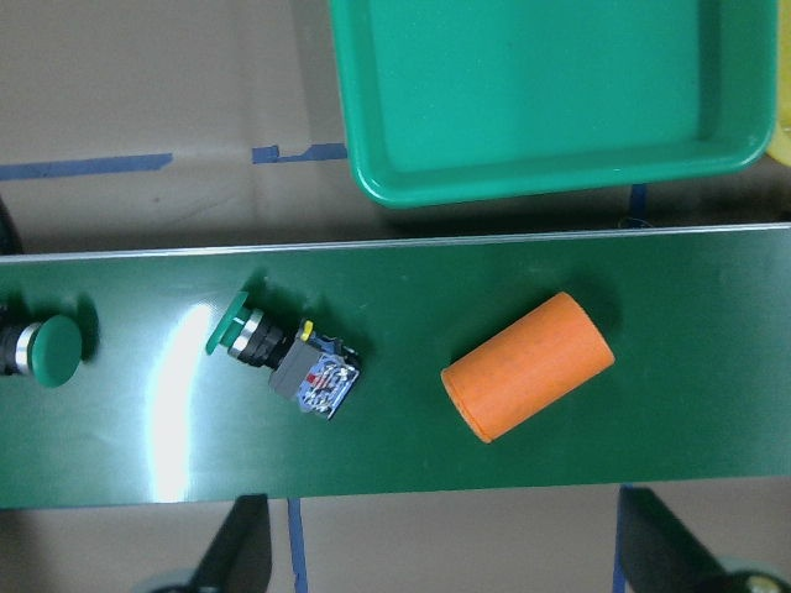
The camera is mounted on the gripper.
In a left-right flipped copy of this picture, which side would the orange cylinder near [545, 355] be on relative to the green button near [56, 351], left or right?
left

Because of the green button near [56, 351], which side of the frame is the safe lane, left or right?
right

If I rotate the picture 90 degrees clockwise, is the gripper below or above the orange cylinder near [545, 355]?
above

